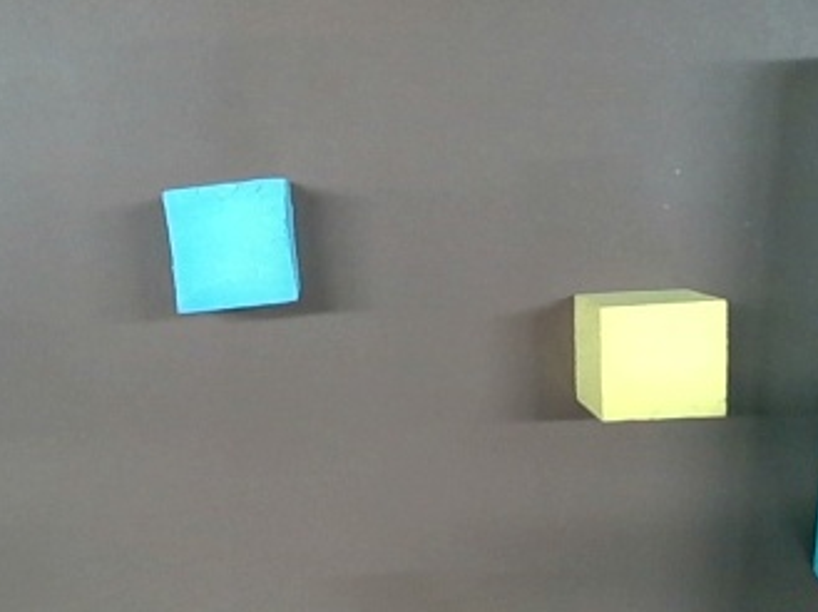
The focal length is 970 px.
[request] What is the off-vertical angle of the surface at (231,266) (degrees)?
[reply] 88°.
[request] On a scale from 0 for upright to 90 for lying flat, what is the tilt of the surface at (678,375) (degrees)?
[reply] 89°.
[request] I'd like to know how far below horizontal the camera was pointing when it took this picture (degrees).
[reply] 83°.
